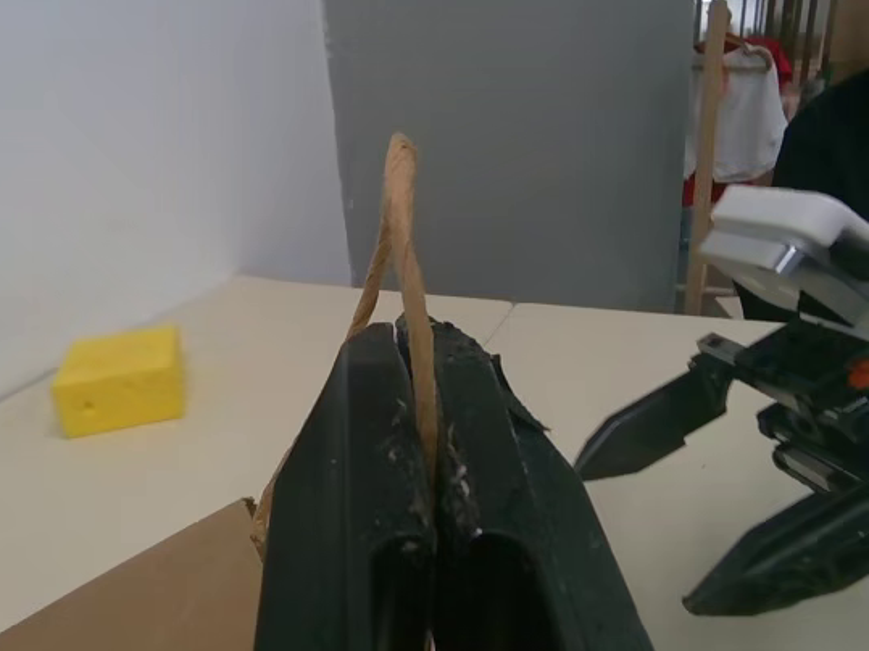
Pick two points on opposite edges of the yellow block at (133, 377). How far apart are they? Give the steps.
Real size ~ 10.1 cm
Edges: (54, 393), (180, 369)
Size in the image = sqrt((180 - 54)**2 + (393 - 369)**2) = 128 px
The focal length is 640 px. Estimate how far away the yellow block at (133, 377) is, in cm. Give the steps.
Distance = focal length * real size / size in the image = 640 * 10.1 / 128 = 50.5 cm
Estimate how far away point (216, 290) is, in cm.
81.5
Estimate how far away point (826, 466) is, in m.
0.197
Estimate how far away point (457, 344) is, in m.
0.078
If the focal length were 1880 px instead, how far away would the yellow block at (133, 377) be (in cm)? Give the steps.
Distance = focal length * real size / size in the image = 1880 * 10.1 / 128 = 148.3 cm
